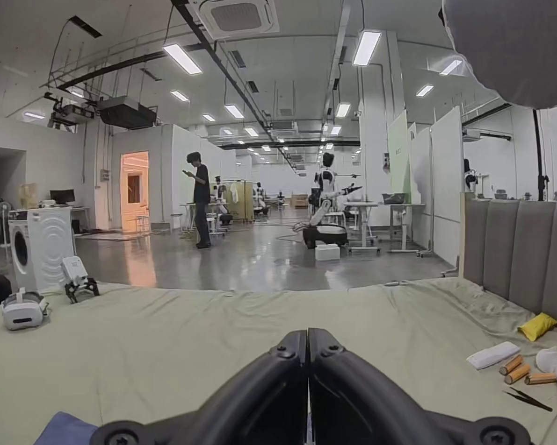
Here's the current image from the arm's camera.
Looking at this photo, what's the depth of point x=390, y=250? About 373 centimetres.
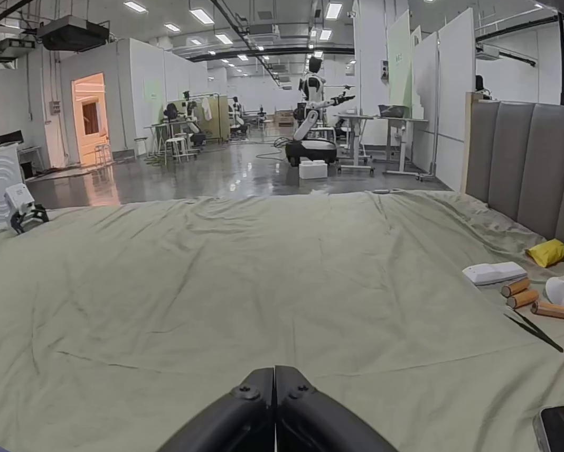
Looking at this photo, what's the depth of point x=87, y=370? About 31 centimetres.
